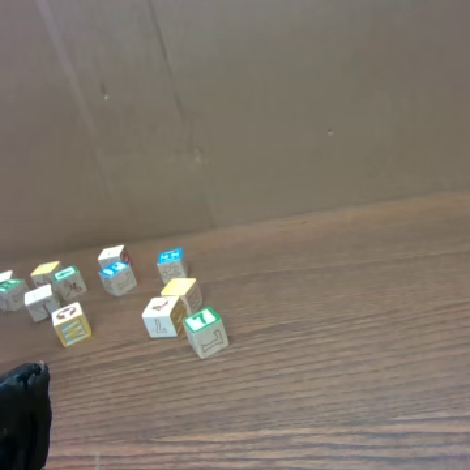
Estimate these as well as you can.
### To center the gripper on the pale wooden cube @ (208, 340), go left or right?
Left

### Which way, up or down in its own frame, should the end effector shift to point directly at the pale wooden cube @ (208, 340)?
Down

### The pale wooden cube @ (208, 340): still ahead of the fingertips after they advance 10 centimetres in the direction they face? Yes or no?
Yes

